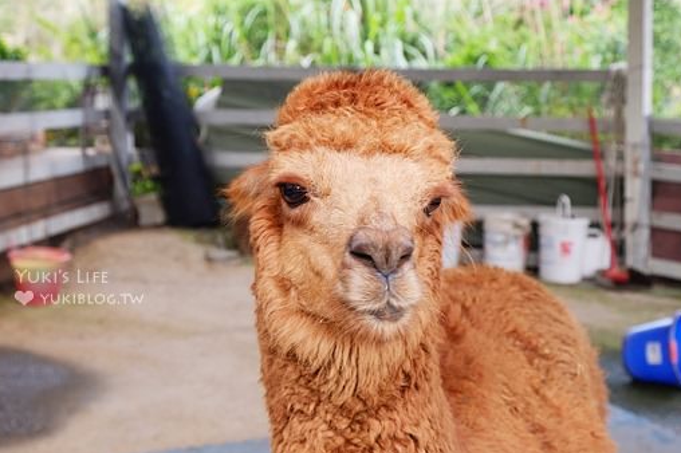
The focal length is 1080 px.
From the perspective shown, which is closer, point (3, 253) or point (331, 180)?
point (331, 180)

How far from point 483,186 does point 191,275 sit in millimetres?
2664

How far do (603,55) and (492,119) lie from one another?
310cm

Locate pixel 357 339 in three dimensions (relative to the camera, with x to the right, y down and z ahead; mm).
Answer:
(32, 218, 2076)

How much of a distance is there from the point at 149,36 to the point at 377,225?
8.82m

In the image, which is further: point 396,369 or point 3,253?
point 3,253

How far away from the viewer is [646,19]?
8.50m

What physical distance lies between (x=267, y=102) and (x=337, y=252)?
841 cm

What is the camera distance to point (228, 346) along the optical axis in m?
6.66

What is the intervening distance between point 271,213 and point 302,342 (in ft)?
0.93

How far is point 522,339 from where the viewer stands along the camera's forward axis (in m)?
3.00

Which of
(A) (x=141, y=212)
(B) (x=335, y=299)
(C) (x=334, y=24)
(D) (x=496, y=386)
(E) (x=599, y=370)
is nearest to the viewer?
(B) (x=335, y=299)

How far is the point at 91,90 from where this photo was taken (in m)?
9.95

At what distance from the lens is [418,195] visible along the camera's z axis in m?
2.12

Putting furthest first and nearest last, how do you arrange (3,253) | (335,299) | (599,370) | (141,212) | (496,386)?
(141,212), (3,253), (599,370), (496,386), (335,299)

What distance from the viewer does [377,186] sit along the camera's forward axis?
207 centimetres

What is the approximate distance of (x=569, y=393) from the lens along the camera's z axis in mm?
2944

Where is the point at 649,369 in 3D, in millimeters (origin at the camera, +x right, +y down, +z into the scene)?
(1669, 771, 5799)

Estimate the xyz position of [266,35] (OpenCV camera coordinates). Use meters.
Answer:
(-0.91, -2.33, 13.19)

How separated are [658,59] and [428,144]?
948 cm

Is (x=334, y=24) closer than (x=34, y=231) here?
No

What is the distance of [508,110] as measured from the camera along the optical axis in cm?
1069

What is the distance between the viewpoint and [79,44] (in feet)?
40.8
